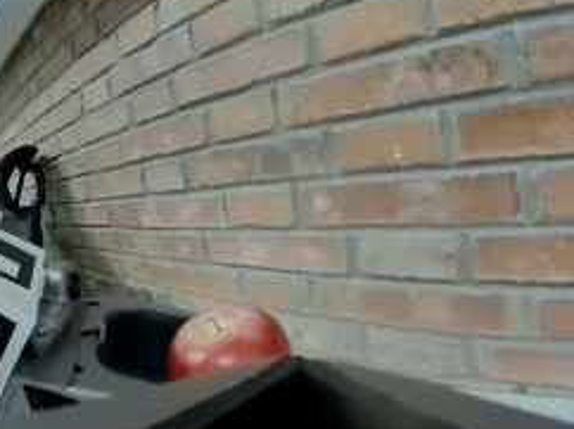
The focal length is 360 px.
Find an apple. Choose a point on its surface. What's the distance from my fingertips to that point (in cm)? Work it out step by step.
Where the fingertips would meet: at (299, 359), depth ≈ 10.7 cm
Apple: at (224, 337), depth ≈ 19.4 cm
Forward = object depth − fingertip depth = 19.4 − 10.7 = 8.7 cm
Right of the fingertips ≈ -4.9 cm
Down from the fingertips ≈ 3.2 cm
Straight-line distance = √(forward² + right² + down²) = √(8.7² + (-4.9)² + 3.2²) = 10.5 cm
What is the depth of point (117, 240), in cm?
66.4
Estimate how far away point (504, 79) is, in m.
0.270
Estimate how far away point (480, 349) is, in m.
0.334
